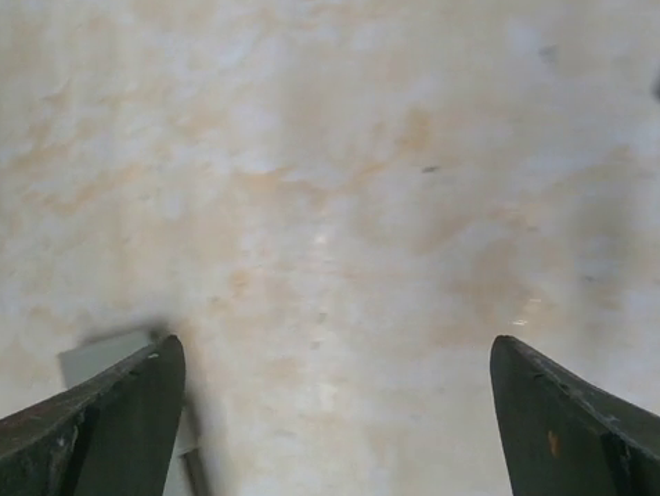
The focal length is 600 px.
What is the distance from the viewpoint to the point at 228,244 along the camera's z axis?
11.57 inches

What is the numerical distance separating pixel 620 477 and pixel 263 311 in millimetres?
221

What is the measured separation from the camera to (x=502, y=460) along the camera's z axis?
23.6 centimetres

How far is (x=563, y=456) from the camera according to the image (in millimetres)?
98

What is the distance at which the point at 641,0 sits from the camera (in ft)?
0.654

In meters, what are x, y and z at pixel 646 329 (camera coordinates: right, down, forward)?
(0.113, 0.029, 0.207)

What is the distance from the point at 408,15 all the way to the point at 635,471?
0.206 metres

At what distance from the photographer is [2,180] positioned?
374mm

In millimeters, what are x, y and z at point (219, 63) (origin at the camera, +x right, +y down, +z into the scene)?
(-52, -87, 287)

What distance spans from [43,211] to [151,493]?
0.280 m

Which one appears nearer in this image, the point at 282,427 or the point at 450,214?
the point at 450,214

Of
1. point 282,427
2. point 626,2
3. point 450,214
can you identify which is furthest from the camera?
point 282,427

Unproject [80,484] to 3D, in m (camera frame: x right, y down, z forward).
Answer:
(-0.037, 0.035, 0.090)

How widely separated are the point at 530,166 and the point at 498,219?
23 mm

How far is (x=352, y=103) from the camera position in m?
0.255

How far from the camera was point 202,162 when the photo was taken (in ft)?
0.976

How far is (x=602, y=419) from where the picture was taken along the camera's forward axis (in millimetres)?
90

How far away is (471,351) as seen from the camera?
23.9 centimetres

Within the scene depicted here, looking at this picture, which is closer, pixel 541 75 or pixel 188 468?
pixel 541 75

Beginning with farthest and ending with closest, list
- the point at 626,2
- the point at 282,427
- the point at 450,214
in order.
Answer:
the point at 282,427 > the point at 450,214 > the point at 626,2

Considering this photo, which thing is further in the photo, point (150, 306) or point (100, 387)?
point (150, 306)

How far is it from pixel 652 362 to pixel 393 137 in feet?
0.426

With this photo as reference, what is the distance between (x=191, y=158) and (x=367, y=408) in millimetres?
148
